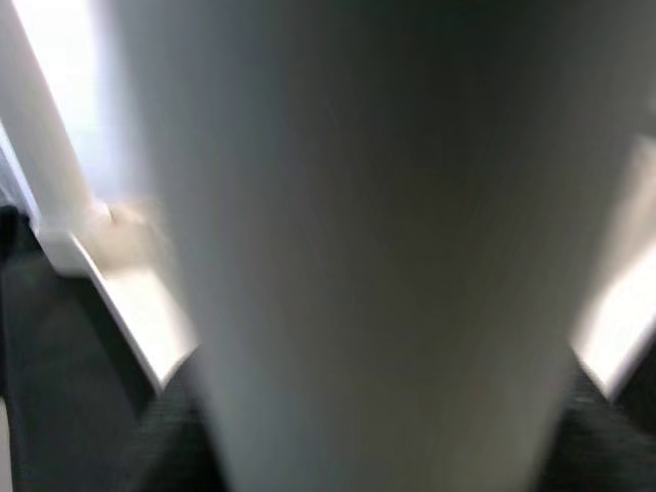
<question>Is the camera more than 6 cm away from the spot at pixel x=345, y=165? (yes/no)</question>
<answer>no</answer>
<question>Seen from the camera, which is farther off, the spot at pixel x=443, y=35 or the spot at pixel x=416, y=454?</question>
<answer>the spot at pixel x=416, y=454</answer>
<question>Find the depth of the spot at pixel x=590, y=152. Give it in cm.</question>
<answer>4.5 cm</answer>
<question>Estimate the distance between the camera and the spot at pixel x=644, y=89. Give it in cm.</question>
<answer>4.5 cm</answer>
